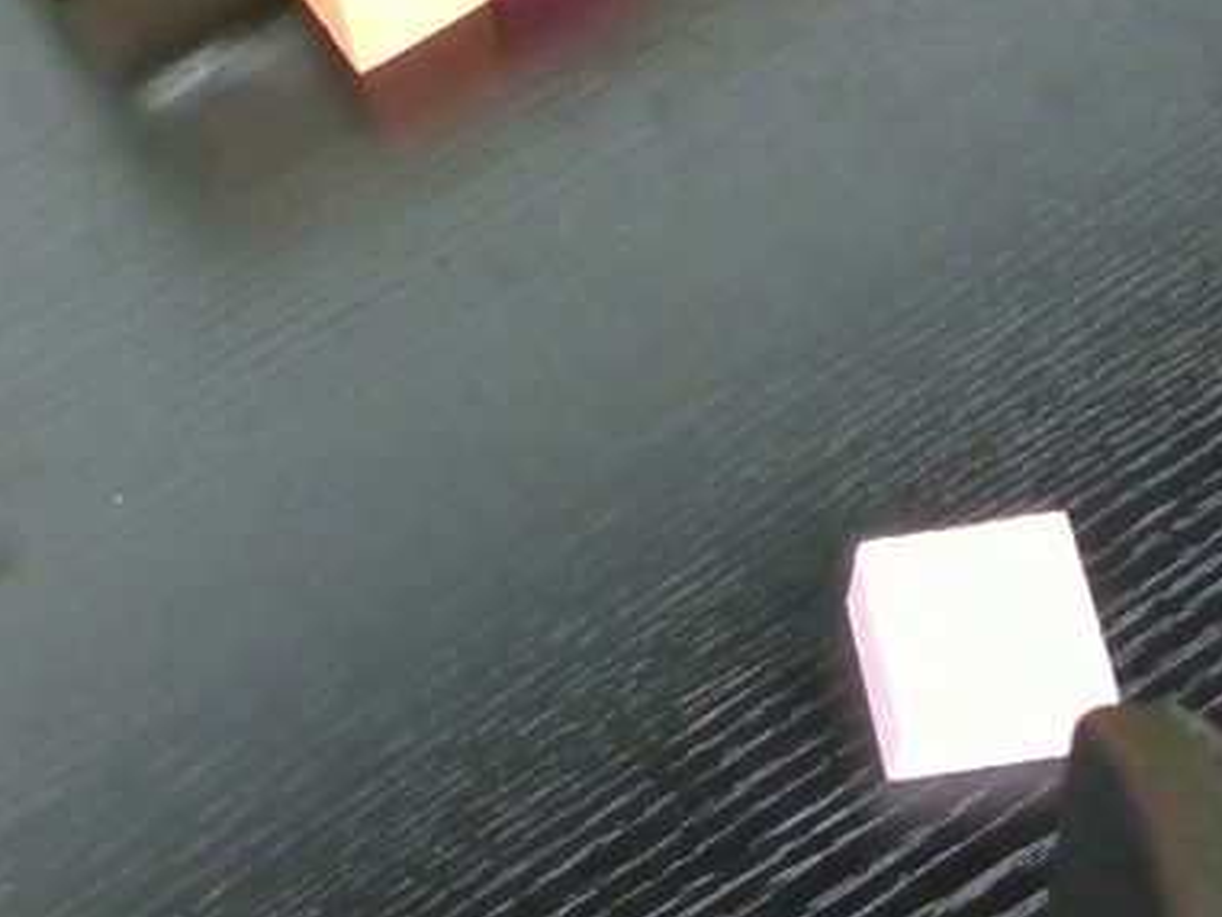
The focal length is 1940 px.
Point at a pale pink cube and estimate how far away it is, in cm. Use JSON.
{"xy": [979, 648], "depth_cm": 33.6}
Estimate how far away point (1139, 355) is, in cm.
38.4
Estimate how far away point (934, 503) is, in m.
0.376
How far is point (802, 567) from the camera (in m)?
0.373
